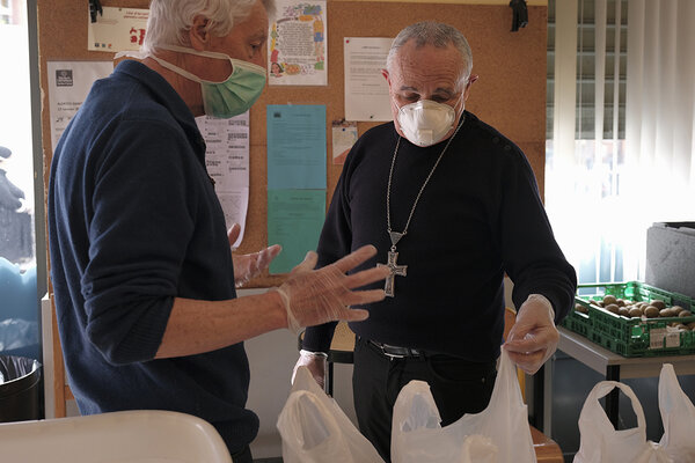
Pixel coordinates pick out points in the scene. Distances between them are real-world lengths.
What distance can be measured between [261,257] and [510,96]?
6.08ft

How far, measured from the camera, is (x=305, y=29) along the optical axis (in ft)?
9.05

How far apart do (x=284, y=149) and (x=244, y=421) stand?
184 centimetres

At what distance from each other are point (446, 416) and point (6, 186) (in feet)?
8.14

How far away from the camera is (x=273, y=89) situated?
2.77 meters

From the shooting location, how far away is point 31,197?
3.11 m

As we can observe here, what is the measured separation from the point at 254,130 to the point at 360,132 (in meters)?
0.46

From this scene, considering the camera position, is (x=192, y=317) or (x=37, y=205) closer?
(x=192, y=317)

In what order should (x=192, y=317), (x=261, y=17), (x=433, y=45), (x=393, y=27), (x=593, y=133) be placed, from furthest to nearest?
1. (x=593, y=133)
2. (x=393, y=27)
3. (x=433, y=45)
4. (x=261, y=17)
5. (x=192, y=317)

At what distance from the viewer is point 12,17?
9.87ft

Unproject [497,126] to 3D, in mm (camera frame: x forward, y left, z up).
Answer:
(2861, -654, 457)

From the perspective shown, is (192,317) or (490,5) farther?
(490,5)

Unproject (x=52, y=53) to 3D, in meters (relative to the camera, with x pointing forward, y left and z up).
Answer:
(2.61, 1.17, 0.71)

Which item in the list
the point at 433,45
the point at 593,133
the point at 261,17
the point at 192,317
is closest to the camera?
the point at 192,317

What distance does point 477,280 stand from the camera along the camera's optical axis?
151cm

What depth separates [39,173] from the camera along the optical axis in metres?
3.04

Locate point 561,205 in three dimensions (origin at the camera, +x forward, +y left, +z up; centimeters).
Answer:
(331, -108, 13)

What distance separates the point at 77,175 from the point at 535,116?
235 centimetres

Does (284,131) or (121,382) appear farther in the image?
(284,131)

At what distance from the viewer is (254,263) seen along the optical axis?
1.39 meters

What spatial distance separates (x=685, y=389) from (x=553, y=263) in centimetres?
247

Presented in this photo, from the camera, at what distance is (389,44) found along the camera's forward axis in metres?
2.77

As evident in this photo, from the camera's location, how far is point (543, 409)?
2.86 meters
